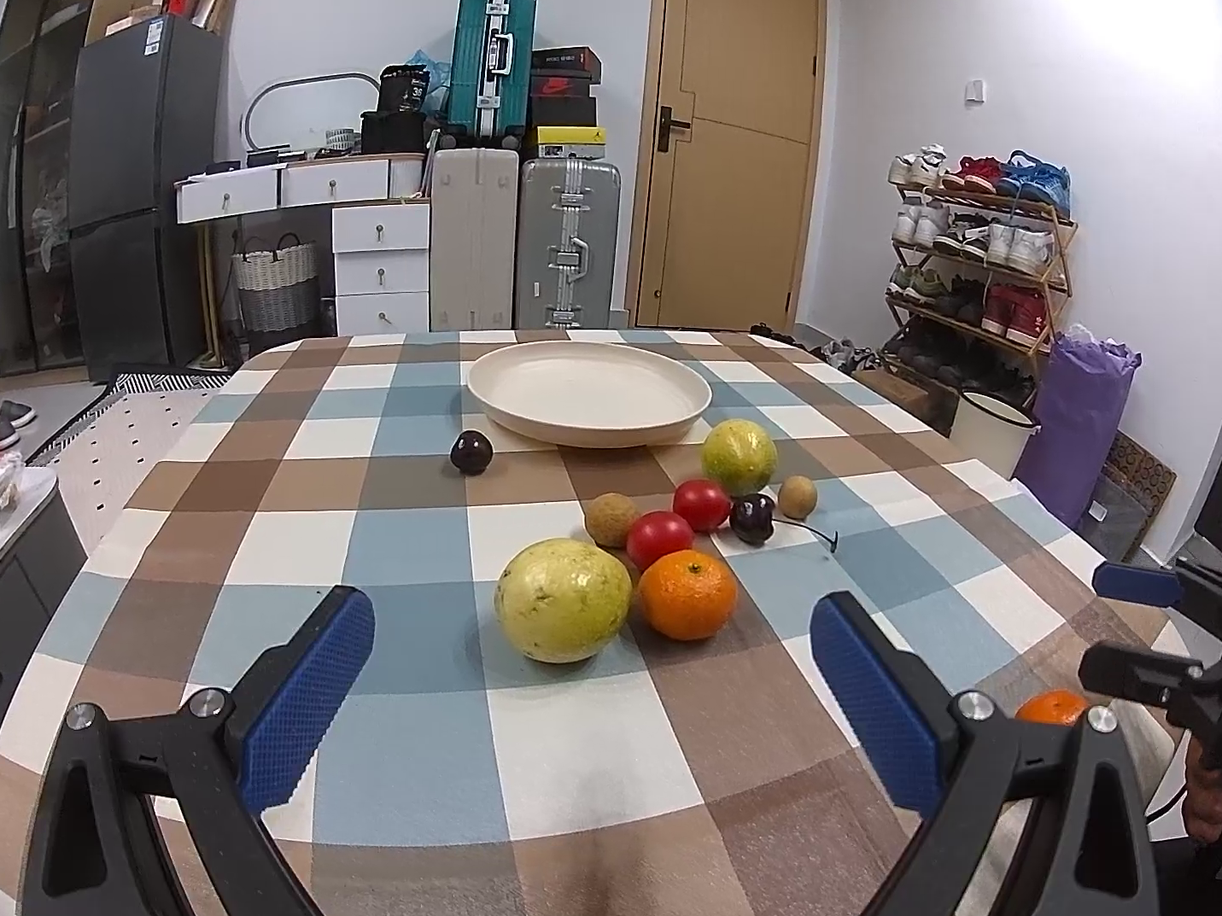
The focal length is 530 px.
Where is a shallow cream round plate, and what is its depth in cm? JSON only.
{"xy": [570, 394], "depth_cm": 51.6}
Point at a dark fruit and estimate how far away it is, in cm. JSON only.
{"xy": [470, 452], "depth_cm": 36.5}
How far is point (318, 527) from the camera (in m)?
0.297
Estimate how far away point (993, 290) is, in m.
1.391
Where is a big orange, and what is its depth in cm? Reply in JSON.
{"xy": [689, 595], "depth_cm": 23.3}
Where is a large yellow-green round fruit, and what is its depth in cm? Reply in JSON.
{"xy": [561, 598], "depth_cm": 20.4}
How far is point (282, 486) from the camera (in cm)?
33.2
